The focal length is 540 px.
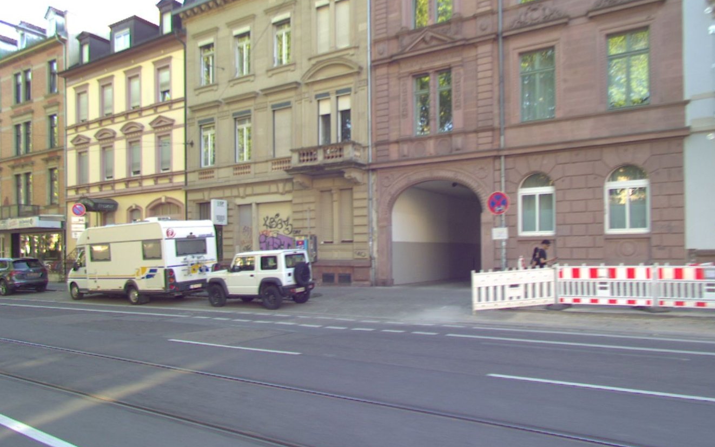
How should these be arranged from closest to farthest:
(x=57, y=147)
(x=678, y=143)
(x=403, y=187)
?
1. (x=678, y=143)
2. (x=403, y=187)
3. (x=57, y=147)

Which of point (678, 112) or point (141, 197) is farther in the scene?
point (141, 197)

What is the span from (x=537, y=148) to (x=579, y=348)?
9.73m

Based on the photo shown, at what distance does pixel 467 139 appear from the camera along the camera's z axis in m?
18.7

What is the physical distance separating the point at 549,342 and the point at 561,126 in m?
9.60

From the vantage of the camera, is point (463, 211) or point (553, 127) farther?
point (463, 211)

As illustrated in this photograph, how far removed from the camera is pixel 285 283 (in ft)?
50.8

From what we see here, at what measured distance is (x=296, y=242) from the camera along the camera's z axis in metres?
22.0

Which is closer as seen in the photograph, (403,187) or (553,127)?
(553,127)

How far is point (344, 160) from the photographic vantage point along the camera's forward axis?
2011cm

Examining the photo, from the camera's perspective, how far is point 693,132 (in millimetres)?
15311

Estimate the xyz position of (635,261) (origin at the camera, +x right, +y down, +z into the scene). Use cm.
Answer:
(810, 110, 1606)

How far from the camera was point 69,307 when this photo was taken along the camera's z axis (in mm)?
18445

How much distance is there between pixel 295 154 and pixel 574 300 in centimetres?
1197

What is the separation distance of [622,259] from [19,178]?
119 feet

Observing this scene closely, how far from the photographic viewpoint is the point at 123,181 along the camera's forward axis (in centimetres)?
2908

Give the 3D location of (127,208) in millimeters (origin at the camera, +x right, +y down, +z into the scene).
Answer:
(-12513, -819, 28956)

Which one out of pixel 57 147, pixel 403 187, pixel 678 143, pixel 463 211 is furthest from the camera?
pixel 57 147

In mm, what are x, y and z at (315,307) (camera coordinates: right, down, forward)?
(-1298, 2498, 16470)

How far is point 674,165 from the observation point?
51.0 ft

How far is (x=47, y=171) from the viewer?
3340cm

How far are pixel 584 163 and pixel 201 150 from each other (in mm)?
17185

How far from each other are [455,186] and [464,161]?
2657 millimetres
